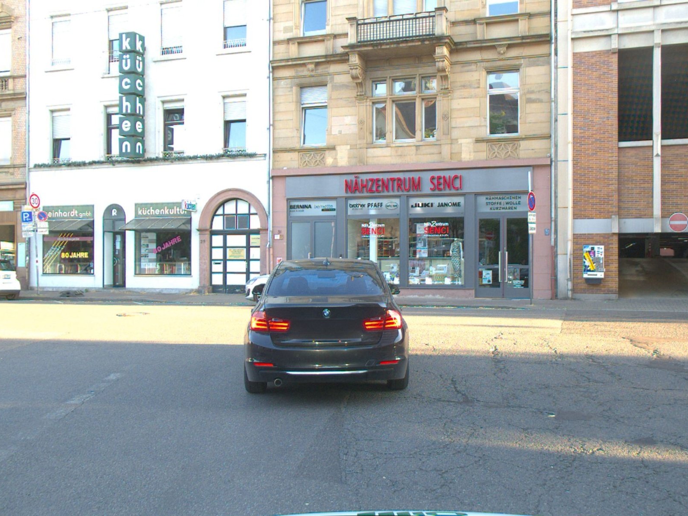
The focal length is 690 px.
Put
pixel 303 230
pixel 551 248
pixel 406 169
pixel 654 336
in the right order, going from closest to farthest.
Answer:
pixel 654 336 < pixel 551 248 < pixel 406 169 < pixel 303 230

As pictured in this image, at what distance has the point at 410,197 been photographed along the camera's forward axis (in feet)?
82.7

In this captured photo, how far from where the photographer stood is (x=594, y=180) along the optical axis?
22956 millimetres

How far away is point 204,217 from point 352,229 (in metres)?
6.00

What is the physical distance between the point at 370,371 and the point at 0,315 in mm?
14929

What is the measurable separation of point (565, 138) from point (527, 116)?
4.84 ft

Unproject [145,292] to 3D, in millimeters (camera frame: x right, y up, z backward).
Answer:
(-8155, -1358, -29007)

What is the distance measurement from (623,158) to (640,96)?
8.93 metres

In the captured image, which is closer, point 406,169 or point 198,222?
point 406,169

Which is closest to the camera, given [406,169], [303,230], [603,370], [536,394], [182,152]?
[536,394]

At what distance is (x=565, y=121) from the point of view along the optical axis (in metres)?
23.3

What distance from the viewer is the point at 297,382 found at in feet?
22.2

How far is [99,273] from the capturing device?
29938 mm

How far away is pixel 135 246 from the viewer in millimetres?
29325

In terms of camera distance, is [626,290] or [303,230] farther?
[303,230]

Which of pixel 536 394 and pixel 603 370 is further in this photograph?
pixel 603 370

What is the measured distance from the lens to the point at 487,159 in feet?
79.6

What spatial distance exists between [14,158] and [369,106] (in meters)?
16.6

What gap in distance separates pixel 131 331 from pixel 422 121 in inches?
570

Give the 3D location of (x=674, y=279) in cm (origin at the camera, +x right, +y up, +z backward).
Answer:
(1260, -79, -2594)

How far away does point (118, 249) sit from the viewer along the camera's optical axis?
99.7 ft

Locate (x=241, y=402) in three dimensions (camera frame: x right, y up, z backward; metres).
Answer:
(-1.04, -1.40, -7.11)

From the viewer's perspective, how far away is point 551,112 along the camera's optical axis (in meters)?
23.4
